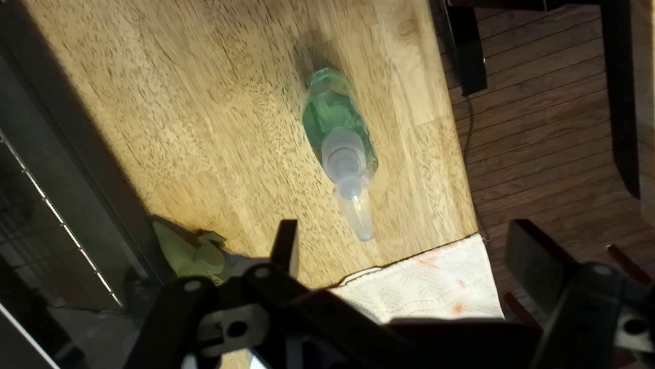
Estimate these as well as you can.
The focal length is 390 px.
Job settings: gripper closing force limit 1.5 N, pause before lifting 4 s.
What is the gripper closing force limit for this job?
The gripper closing force limit is 1.5 N.
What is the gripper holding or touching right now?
Nothing that can be seen
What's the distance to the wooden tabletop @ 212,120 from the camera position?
35.2 cm
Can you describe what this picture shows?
A black gripper is over a light wooden surface with a clear green pump bottle, a stained white cloth or towel, and a crumpled green item on it, with a dark wood floor to the right.
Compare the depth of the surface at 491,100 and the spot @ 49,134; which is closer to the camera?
the spot @ 49,134
